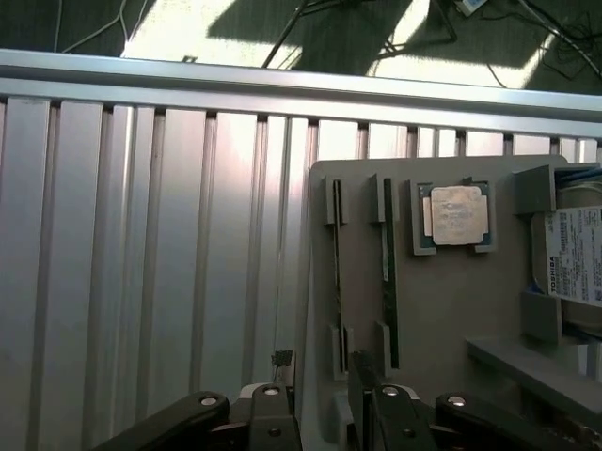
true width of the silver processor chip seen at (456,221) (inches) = 1.9
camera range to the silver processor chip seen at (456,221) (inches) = 10.8
